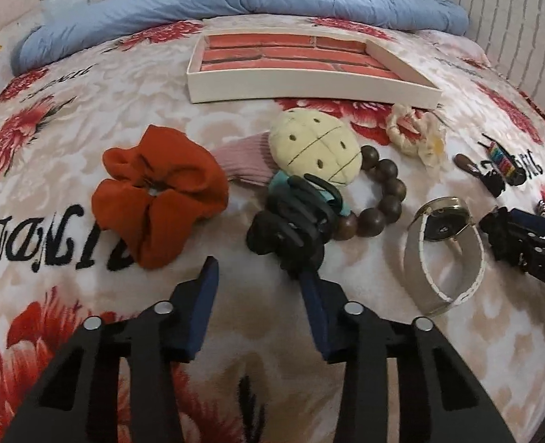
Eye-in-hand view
Q: Which is further off, the cream plush clip at (x=315, y=146) or the rolled blue quilt at (x=257, y=2)? Answer in a sentence.
A: I'd go with the rolled blue quilt.
Q: The white-strap watch at (x=443, y=250) is how far from the camera? Measure in m. Answer in a sentence.
A: The camera is 0.145 meters from the white-strap watch at (x=443, y=250).
Q: Which sits in front relative to the camera, the point at (x=215, y=114) or the floral blanket at (x=59, y=274)? Answer in a sentence.
A: The floral blanket at (x=59, y=274) sits closer.
